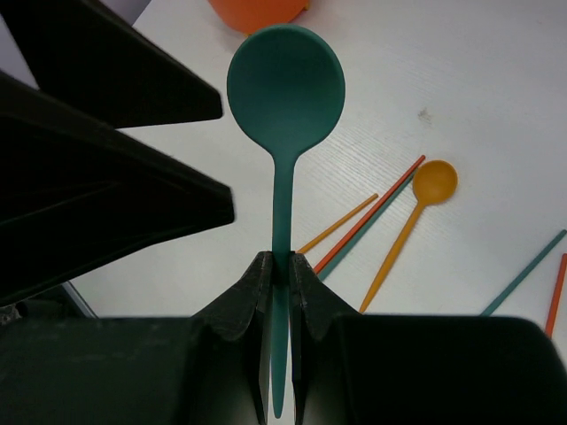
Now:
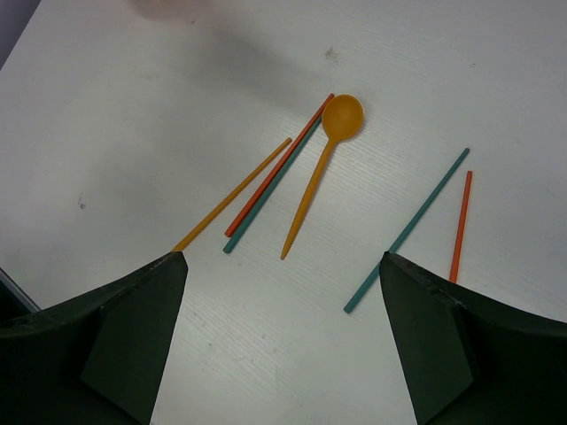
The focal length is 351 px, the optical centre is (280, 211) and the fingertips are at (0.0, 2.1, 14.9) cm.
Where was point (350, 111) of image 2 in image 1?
[444, 178]
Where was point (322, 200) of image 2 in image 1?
[406, 261]
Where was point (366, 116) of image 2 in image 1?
[459, 183]
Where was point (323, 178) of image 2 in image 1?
[408, 239]
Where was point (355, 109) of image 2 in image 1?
[450, 177]
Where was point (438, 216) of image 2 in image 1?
[528, 295]
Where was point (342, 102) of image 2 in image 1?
[436, 168]
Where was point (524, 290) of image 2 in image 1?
out of view
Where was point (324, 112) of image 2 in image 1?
[416, 174]
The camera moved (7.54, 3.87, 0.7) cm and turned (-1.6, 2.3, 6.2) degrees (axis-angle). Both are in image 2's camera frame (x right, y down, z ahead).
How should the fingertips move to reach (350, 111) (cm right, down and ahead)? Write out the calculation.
In image 1: (444, 178)
Lens distortion: small
Without the rotation = (444, 178) rotated by (1.6, -2.3, -6.2) degrees = (423, 152)
Shift in x = 423 − 350 = 73 px
Pixels from centre = 423 − 280 = 143 px
Depth = (focal length × move right − pixels from centre × move ahead) ÷ shift = (351 × 7.54 − 143 × 0.7) ÷ 73 = (2646.54 − 100.1) ÷ 73 = 2546.44 ÷ 73 = 34.9 cm
Right of the camera = (x − centre x) × depth ÷ focal length = (350 − 280) × 34.9 ÷ 351 = 7.0 cm
Down from the camera = (y − centre y) × depth ÷ focal length = (111 − 211) × 34.9 ÷ 351 = -9.9 cm
Offset = (right, down, depth) − fingertips = (7.0, -9.9, 34.9) − (0.0, 2.1, 14.9) = (7.0, -12.0, 20.0) cm
Between the fingers? no
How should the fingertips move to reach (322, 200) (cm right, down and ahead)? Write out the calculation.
In image 1: (406, 261)
Lens distortion: small
Without the rotation = (406, 261) rotated by (1.6, -2.3, -6.2) degrees = (394, 238)
Shift in x = 394 − 322 = 72 px
Pixels from centre = 394 − 280 = 114 px
Depth = (focal length × move right − pixels from centre × move ahead) ÷ shift = (351 × 7.54 − 114 × 0.7) ÷ 72 = (2646.54 − 79.8) ÷ 72 = 2566.74 ÷ 72 = 35.6 cm
Right of the camera = (x − centre x) × depth ÷ focal length = (322 − 280) × 35.6 ÷ 351 = 4.3 cm
Down from the camera = (y − centre y) × depth ÷ focal length = (200 − 211) × 35.6 ÷ 351 = -1.1 cm
Offset = (right, down, depth) − fingertips = (4.3, -1.1, 35.6) − (0.0, 2.1, 14.9) = (4.3, -3.2, 20.7) cm
Between the fingers? no
